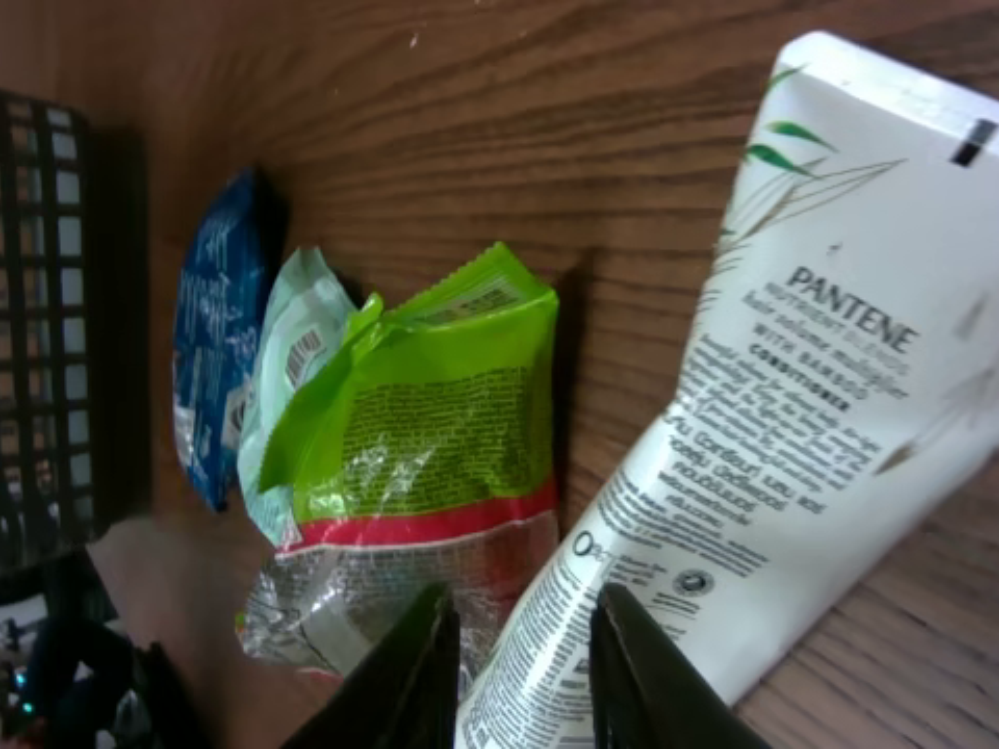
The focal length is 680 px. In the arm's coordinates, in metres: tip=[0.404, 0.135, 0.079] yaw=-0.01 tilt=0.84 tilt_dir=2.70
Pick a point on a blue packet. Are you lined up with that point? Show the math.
Blue packet: pixel (242, 229)
Going straight down, the gripper lands at: (697, 536)
Error right in the image ≈ -0.263 m
Error up in the image ≈ 0.075 m
Image right, in the arm's axes = (cos(yaw), sin(yaw)) = (cos(-0.01), sin(-0.01)) = (1.000, -0.010)
Image up, in the arm's axes = (-sin(yaw), cos(yaw)) = (0.010, 1.000)
Move = error right * image right + error up * image up = -0.263 * (1.000, -0.010) + 0.075 * (0.010, 1.000) = (-0.262, 0.078) m
Target = tip + move = (0.404, 0.135) + (-0.262, 0.078) = (0.142, 0.213) m
Distance to move = sqrt((-0.262)^2 + 0.078^2) = 0.273 m
Lined up (within 0.02 m)? 0.273 >= 0.02, so no
